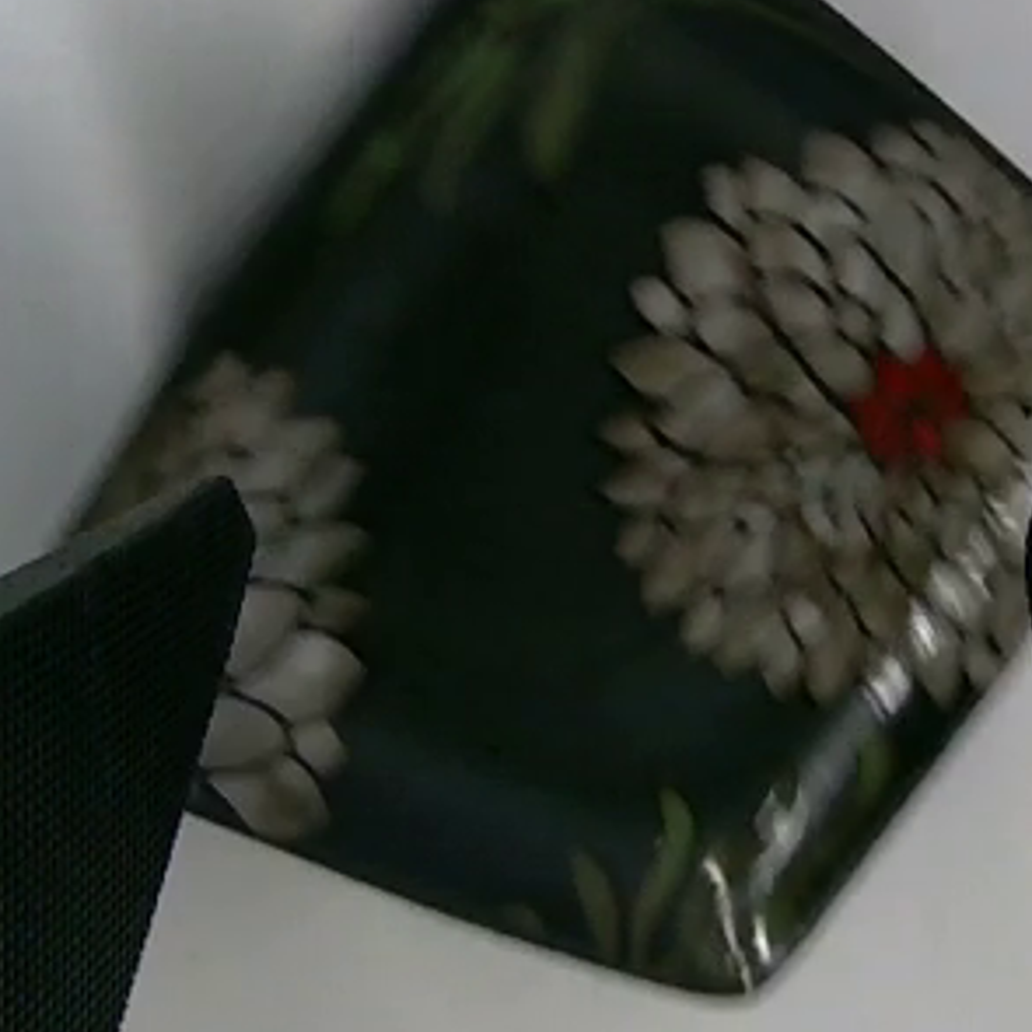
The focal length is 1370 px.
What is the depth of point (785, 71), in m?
0.262
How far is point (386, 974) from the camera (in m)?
0.309
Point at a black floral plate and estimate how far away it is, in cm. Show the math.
Location: (655, 372)
Endpoints: (327, 864), (910, 76)
Span in pixels = sqrt((910 - 327)^2 + (864 - 76)^2) = 980 px
Real span ≈ 19.2 cm
Depth = focal length * real span / span in pixels = 1370 * 19.2 / 980 = 26.8 cm
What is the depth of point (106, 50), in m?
0.238
